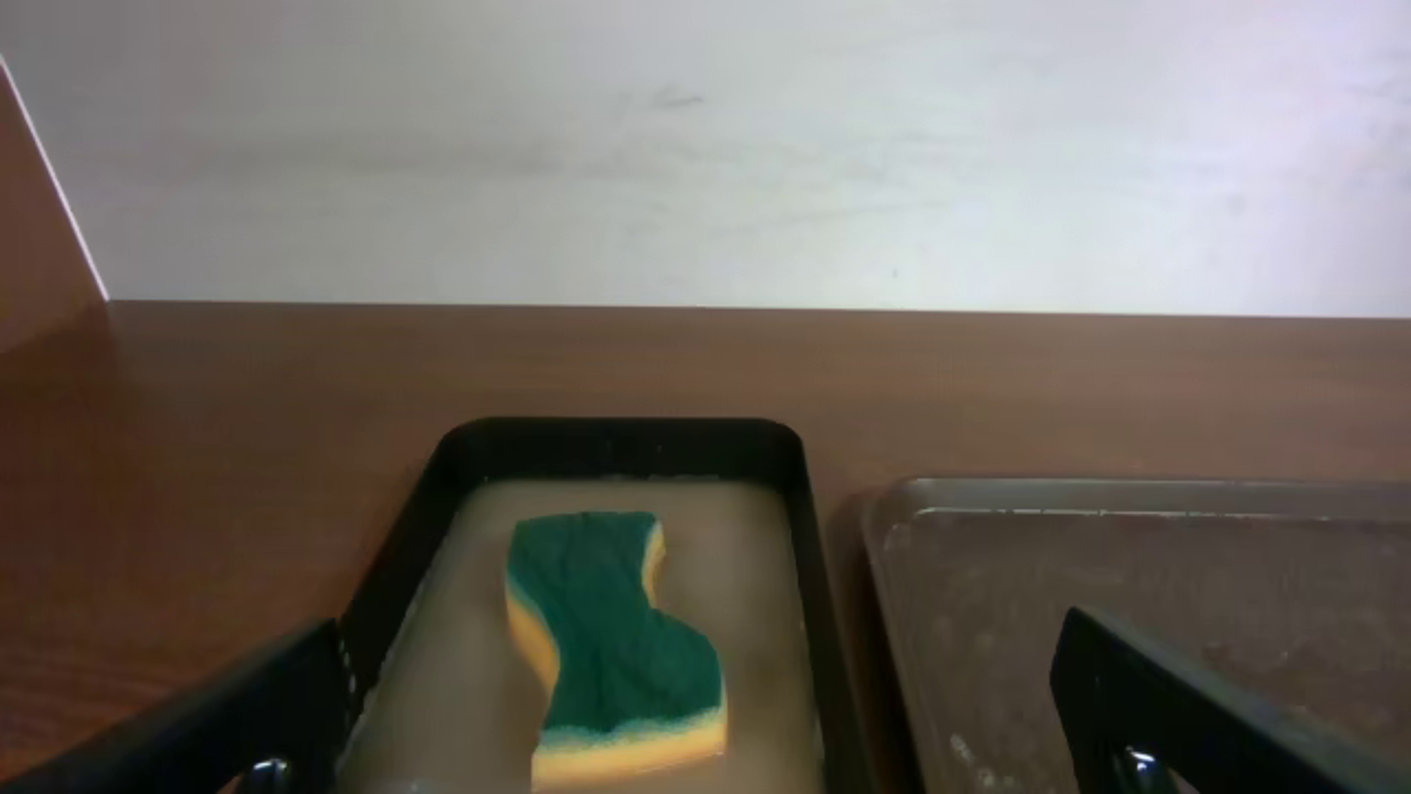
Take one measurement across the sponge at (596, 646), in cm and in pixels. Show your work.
Real size: about 7.2 cm
Edges: (525, 656), (698, 632)
Size in the image = sqrt((698 - 525)^2 + (656 - 632)^2) = 175 px
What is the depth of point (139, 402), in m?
0.485
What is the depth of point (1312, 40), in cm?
51.4
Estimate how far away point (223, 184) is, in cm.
58.1
